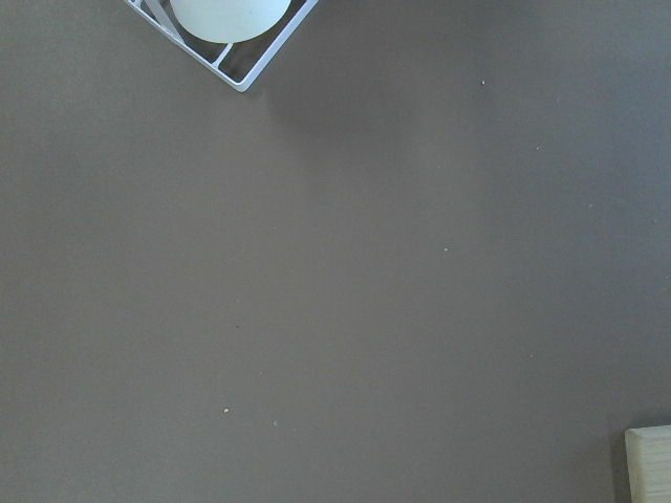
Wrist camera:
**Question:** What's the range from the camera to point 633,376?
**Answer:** 367 mm

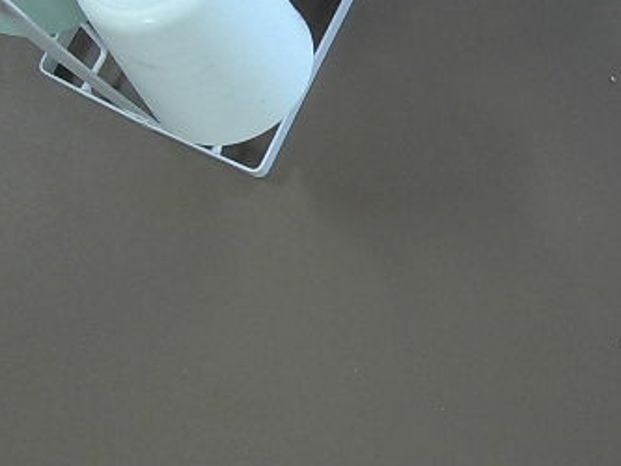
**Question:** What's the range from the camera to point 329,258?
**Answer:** 442 mm

